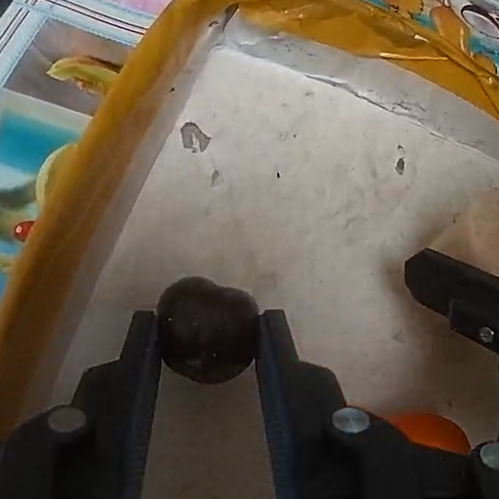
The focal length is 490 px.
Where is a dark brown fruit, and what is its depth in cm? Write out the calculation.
Location: (206, 320)
Opposite edges: (207, 279), (207, 383)
Size in the image = 383 - 279 = 104 px
Actual size: about 2.6 cm
Distance from the camera = focal length * actual size / size in the image = 490 * 2.6 / 104 = 12.2 cm
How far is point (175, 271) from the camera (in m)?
0.152
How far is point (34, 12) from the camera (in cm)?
19.7
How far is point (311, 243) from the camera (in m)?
0.166
